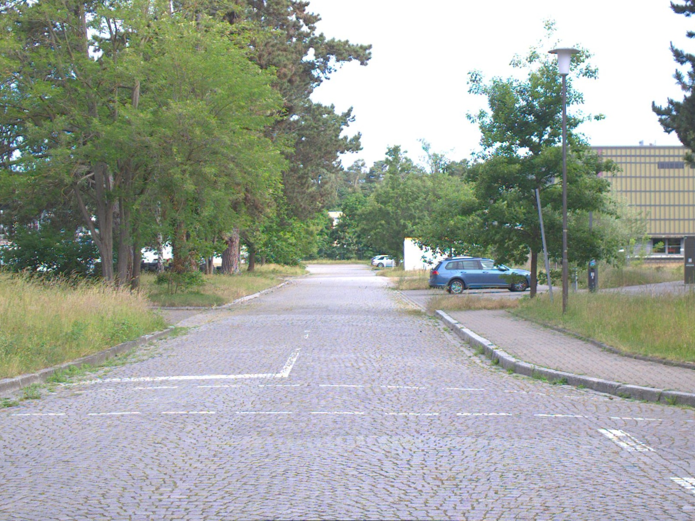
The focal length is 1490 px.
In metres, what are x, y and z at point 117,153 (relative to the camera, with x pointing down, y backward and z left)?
(-3.10, -43.17, 6.66)

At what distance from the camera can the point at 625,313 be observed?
28.3 m

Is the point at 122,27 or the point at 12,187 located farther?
the point at 12,187

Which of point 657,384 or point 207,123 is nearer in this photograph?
point 657,384

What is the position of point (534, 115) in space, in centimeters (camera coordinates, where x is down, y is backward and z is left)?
(-404, -4178, -523)

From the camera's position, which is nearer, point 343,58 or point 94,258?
point 94,258

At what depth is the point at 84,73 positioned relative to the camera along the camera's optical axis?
44.1m

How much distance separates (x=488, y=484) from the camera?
979 centimetres

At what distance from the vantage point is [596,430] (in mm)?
12917

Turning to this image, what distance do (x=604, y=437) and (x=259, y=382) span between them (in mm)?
5918

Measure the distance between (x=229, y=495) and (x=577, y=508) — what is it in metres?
2.14

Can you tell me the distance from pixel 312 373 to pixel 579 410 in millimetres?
4546

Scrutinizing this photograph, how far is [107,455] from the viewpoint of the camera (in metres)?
11.1

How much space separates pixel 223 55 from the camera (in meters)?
43.4

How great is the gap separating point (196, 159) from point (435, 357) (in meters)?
21.2

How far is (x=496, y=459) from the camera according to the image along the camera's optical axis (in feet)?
36.0

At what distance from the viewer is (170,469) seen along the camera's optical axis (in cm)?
1037

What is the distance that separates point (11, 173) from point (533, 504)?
153ft

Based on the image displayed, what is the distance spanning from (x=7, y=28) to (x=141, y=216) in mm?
7009

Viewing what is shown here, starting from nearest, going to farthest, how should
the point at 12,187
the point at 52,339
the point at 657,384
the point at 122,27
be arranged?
the point at 657,384
the point at 52,339
the point at 122,27
the point at 12,187

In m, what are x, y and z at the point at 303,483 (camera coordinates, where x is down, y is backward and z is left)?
(1.46, -9.83, 0.29)

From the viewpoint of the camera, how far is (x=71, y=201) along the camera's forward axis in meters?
49.9

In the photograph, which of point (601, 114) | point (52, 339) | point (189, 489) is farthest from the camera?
point (601, 114)
